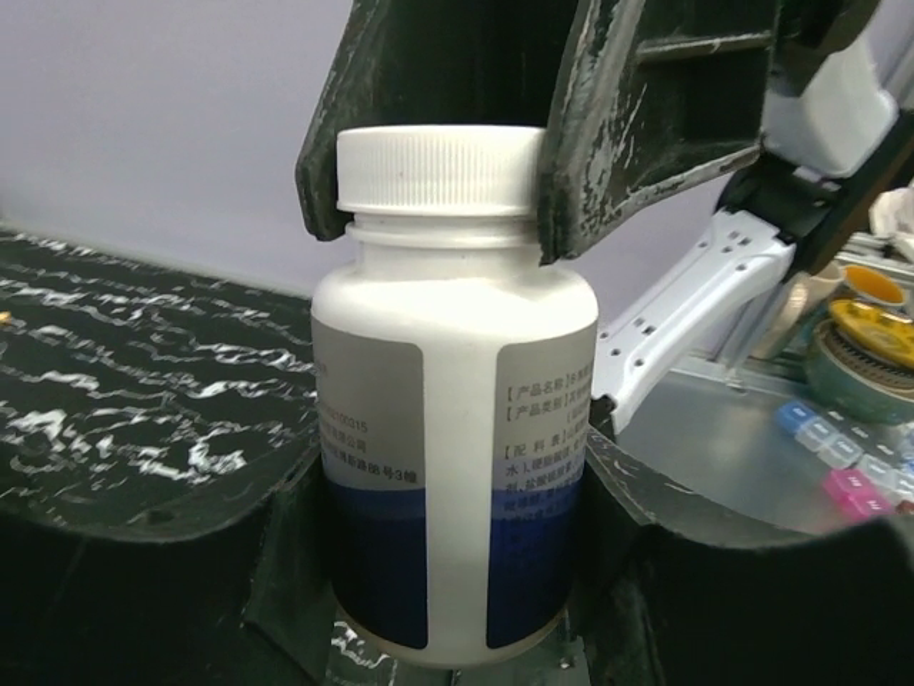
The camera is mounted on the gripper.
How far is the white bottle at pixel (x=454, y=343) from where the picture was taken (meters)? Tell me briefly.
Maybe 0.078 metres.

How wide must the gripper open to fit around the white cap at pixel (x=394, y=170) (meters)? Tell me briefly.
About 0.012 metres.

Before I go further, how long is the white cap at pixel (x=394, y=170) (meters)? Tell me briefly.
around 0.031 metres

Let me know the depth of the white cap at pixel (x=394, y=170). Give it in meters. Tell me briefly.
Close to 0.079 metres.

